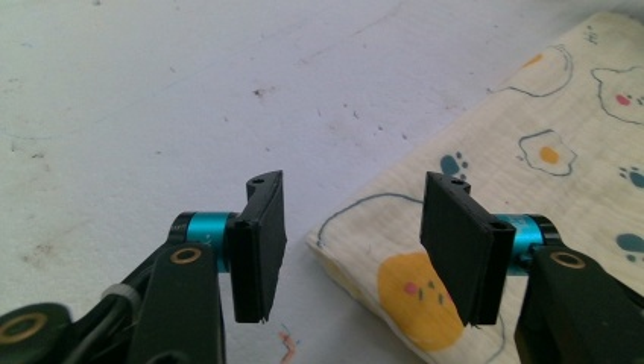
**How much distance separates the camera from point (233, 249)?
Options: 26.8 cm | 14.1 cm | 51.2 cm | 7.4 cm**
7.4 cm

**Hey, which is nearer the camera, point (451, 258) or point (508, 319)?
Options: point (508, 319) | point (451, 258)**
point (451, 258)

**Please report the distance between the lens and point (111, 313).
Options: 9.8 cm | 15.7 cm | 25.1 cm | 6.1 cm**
6.1 cm

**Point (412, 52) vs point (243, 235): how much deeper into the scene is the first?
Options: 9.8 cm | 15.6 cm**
15.6 cm

